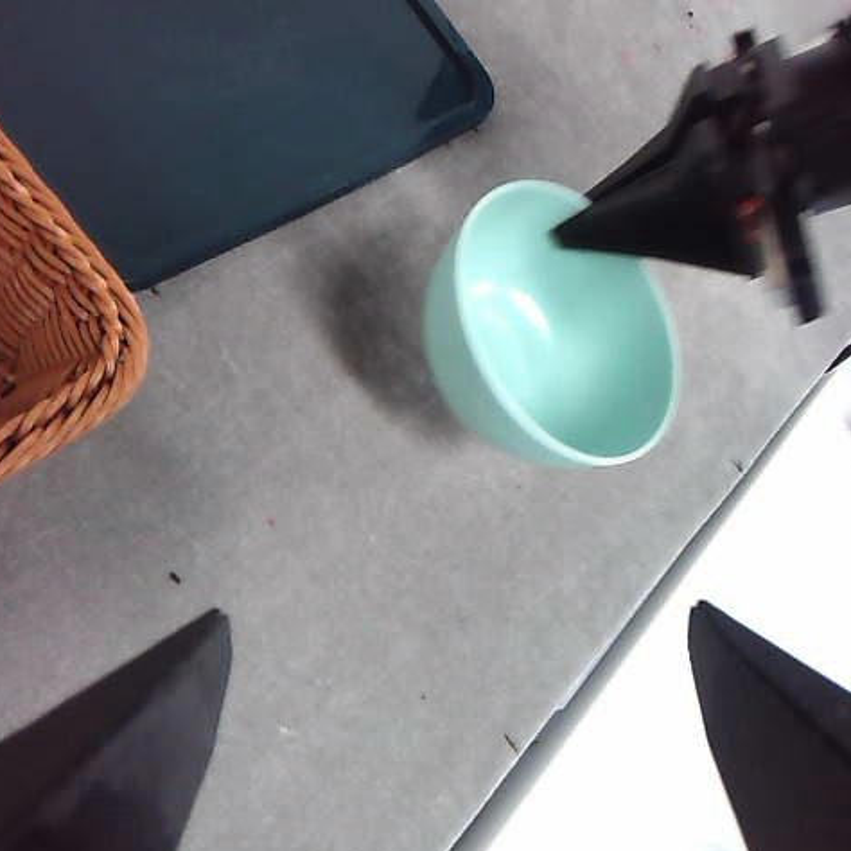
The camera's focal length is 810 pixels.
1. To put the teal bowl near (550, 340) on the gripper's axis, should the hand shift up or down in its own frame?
down
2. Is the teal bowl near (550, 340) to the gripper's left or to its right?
right
